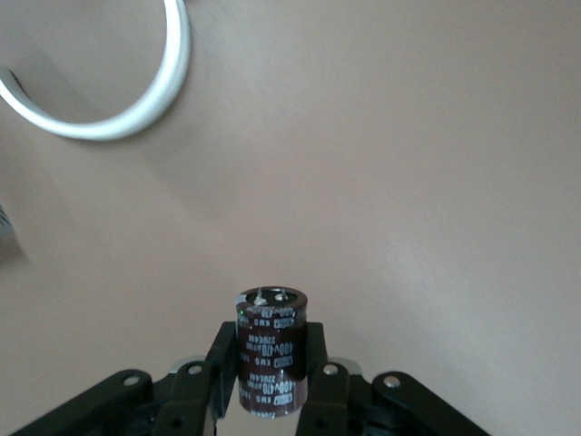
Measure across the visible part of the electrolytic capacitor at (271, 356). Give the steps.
Physical span ≈ 5.2 cm
Endpoints: (271, 286), (271, 416)
Apparent span = 416 - 286 = 130 px
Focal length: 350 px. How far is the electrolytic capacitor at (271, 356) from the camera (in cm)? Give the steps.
Distance from the camera = focal length · physical span / apparent span = 350 · 5.2 / 130 = 14.0 cm
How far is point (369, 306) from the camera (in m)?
0.324
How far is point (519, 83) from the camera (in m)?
0.291
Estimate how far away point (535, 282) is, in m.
0.319
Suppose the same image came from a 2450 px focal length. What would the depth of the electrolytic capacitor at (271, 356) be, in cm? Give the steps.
Distance from the camera = focal length · physical span / apparent span = 2450 · 5.2 / 130 = 98.0 cm
